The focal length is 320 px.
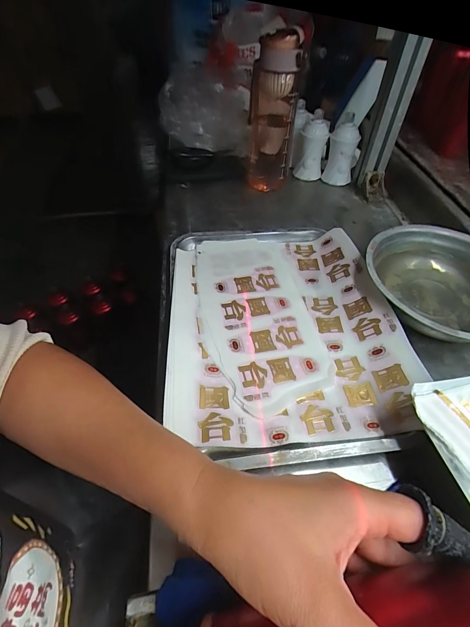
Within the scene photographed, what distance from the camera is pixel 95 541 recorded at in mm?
260

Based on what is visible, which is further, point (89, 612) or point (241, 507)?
point (89, 612)

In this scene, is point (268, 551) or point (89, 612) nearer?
point (268, 551)

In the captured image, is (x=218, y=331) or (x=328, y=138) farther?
(x=328, y=138)

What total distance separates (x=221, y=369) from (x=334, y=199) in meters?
0.456

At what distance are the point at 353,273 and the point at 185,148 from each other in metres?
0.508

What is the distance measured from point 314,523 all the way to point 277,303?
0.295 metres

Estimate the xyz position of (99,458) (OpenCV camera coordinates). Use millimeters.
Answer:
(-86, 93, 201)

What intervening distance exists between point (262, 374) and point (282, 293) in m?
0.128

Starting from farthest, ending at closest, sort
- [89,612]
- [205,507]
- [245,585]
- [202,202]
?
[202,202]
[89,612]
[205,507]
[245,585]

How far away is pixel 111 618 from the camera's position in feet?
0.773

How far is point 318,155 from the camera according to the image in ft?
2.075

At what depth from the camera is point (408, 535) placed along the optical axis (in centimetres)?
16.2

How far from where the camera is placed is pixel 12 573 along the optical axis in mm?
168

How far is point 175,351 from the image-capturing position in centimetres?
34.9

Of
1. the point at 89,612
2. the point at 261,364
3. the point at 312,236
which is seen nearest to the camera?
the point at 89,612

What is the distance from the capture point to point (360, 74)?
698 mm

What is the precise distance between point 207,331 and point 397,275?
286 millimetres

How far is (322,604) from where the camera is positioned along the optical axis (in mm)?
127

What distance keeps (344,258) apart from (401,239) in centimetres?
8.9

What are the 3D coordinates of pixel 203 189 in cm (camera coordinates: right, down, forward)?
(-6.2, -24.5, 62.0)

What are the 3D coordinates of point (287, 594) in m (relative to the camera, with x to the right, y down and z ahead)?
(0.022, 0.116, 0.130)

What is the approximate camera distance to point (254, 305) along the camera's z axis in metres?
0.416
